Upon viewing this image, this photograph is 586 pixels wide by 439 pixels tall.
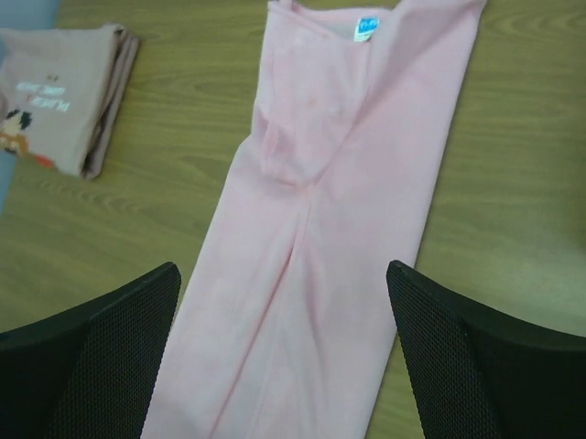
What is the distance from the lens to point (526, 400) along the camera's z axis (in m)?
0.060

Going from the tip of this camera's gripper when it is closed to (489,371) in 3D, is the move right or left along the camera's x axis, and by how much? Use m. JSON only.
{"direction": "right", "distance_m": 0.045}

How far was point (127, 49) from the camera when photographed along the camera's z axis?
0.493 meters

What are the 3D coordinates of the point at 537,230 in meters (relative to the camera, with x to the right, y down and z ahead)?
(0.188, 0.007, 0.276)

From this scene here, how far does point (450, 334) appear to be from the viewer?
8.9 centimetres

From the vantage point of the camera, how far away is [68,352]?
0.077 meters

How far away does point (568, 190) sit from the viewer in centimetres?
27.1

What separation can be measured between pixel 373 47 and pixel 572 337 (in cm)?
33.9

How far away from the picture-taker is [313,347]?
340 mm

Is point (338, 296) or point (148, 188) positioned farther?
point (148, 188)

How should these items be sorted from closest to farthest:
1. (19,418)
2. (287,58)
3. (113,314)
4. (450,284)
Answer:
(19,418) < (113,314) < (450,284) < (287,58)

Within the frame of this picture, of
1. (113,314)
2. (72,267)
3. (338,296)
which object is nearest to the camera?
(113,314)

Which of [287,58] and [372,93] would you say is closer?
[372,93]

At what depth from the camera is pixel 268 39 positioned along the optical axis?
403 millimetres

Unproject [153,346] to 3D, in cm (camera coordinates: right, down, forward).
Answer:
(-4.8, 4.2, 12.1)

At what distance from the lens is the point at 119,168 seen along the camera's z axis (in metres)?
0.482

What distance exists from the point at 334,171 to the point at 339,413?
22.5 cm

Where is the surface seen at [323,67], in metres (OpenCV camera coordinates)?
(0.029, -0.159, 0.370)

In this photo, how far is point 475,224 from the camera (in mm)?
295

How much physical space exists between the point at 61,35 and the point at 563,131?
2.066ft

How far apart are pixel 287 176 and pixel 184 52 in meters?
0.232

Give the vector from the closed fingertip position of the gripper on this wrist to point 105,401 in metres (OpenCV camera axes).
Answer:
(-0.043, 0.027, -0.057)

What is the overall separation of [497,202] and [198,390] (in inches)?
13.75

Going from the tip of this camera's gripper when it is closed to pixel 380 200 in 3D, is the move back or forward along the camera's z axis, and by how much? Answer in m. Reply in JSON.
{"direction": "forward", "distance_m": 0.181}

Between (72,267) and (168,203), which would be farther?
(72,267)

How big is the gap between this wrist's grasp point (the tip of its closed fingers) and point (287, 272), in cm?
21.3

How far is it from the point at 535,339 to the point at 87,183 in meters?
0.563
